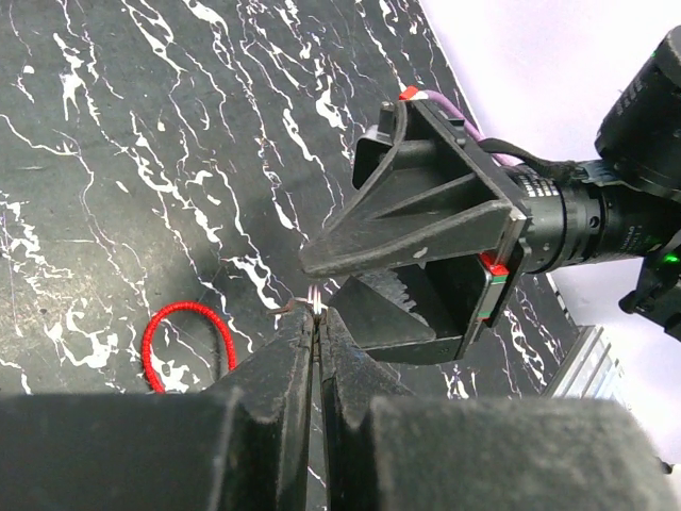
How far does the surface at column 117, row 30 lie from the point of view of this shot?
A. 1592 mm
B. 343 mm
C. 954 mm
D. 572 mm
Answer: B
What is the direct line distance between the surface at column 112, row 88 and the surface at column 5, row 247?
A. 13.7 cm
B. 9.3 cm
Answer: A
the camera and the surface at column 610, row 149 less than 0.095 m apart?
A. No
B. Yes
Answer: A
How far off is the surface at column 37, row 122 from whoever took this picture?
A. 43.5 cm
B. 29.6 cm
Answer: B
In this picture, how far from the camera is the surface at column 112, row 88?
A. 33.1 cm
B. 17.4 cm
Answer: A
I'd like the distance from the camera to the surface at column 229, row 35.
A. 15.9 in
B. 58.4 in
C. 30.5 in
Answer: A
